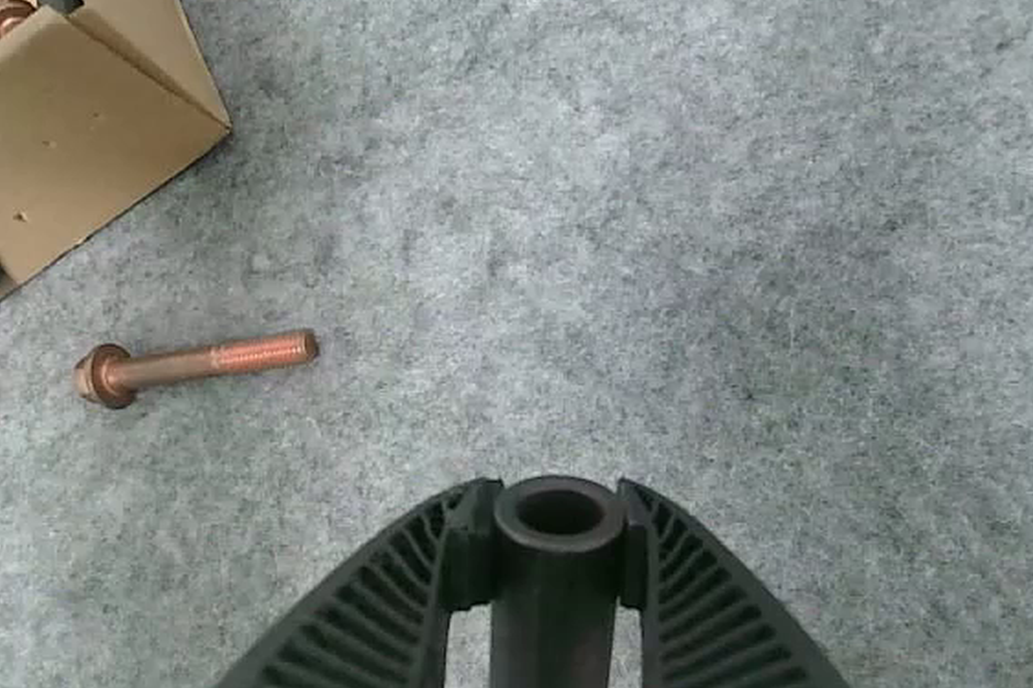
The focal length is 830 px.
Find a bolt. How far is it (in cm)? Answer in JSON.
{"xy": [191, 366], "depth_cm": 25.2}
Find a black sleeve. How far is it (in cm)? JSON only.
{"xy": [549, 599], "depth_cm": 11.8}
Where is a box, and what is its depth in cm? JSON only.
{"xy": [83, 76], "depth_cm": 23.0}
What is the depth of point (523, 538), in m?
0.117
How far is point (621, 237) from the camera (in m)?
0.231
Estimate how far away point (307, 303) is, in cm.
25.6
